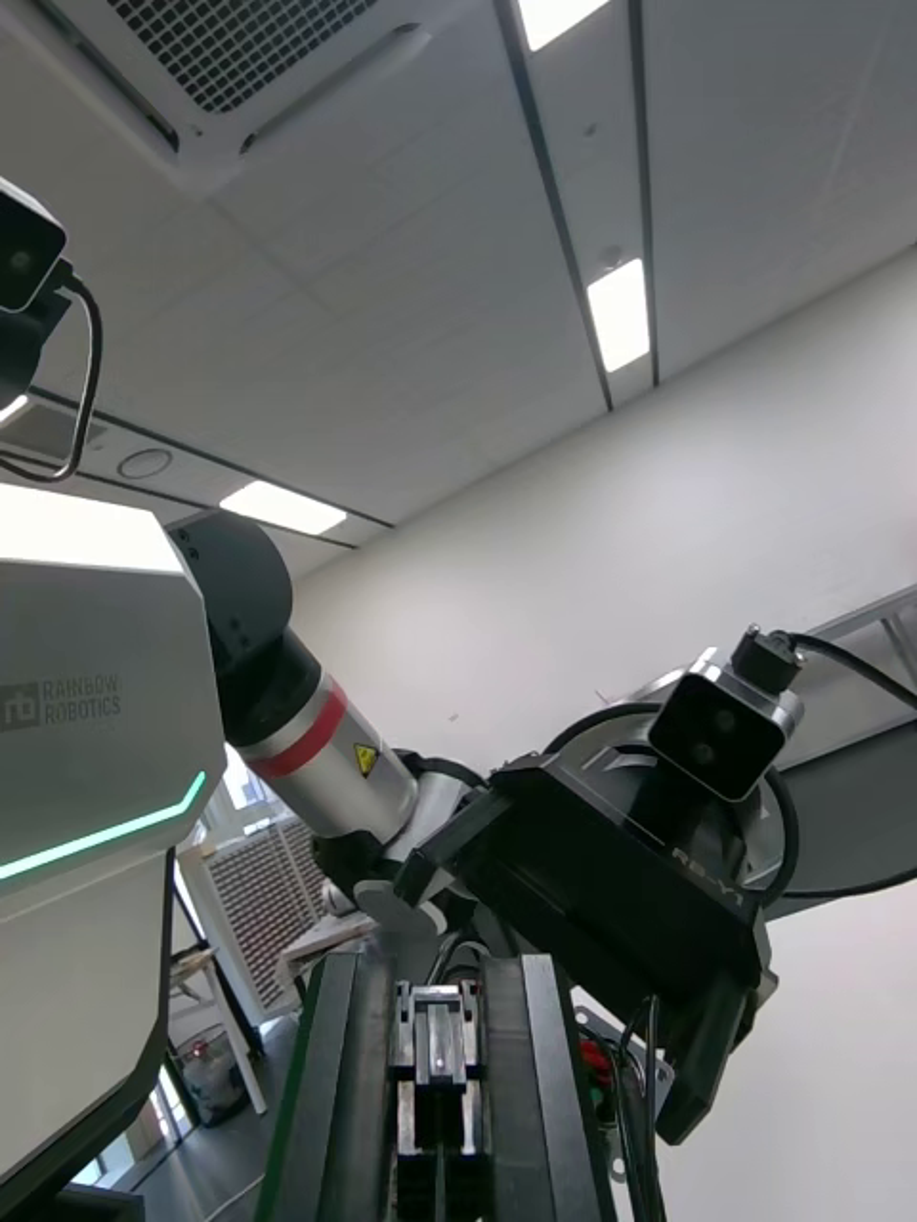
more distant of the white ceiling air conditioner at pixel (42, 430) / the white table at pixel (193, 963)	white table
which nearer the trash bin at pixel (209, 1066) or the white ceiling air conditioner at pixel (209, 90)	white ceiling air conditioner
